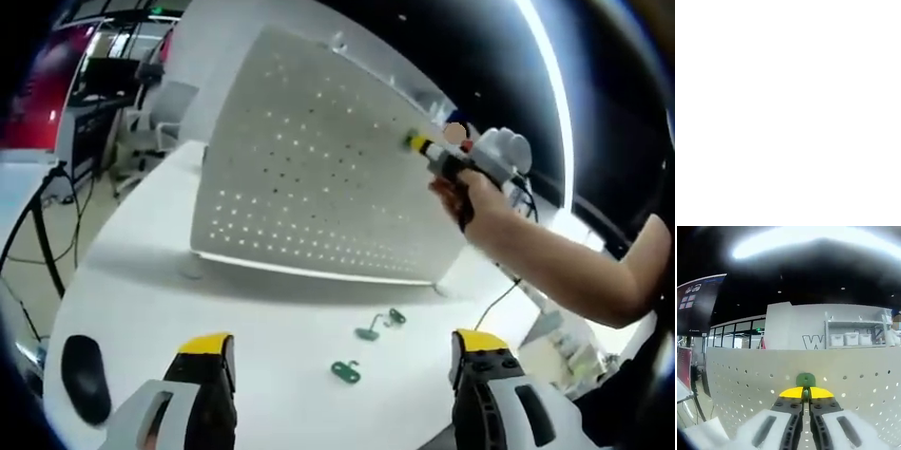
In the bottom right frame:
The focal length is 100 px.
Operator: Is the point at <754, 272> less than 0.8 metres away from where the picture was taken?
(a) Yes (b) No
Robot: (b) No
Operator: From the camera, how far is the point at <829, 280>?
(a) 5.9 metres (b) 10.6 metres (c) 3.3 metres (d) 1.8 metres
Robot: (d) 1.8 metres
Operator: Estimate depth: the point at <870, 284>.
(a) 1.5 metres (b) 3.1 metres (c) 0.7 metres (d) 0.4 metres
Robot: (a) 1.5 metres
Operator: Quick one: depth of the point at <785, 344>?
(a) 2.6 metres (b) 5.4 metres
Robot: (a) 2.6 metres
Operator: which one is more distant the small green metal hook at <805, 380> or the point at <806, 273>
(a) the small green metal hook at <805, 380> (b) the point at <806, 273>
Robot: (b) the point at <806, 273>
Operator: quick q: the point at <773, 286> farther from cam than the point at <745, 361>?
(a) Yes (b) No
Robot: (a) Yes
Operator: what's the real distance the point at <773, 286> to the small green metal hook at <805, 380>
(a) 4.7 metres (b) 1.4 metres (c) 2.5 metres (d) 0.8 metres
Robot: (c) 2.5 metres
